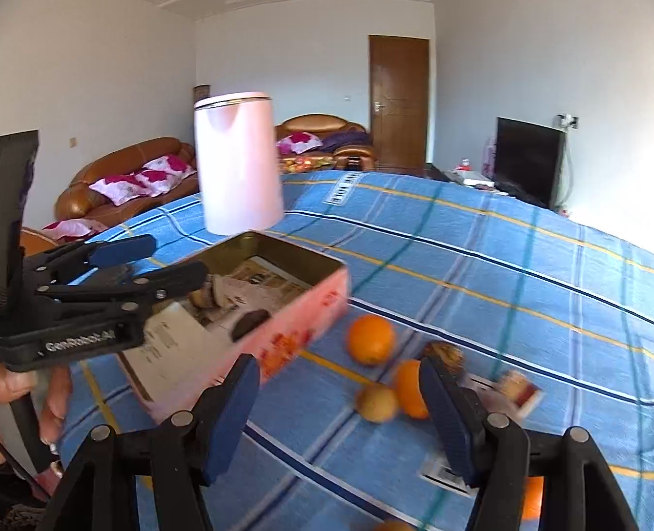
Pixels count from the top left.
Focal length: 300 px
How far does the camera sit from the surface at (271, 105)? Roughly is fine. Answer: 414 mm.
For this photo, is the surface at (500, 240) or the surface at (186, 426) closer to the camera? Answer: The surface at (186, 426).
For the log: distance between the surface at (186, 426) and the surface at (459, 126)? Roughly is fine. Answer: 3633 mm.
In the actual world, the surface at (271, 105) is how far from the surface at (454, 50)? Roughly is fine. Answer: 3571 mm.
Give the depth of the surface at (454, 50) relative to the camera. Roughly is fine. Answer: 2634 mm.
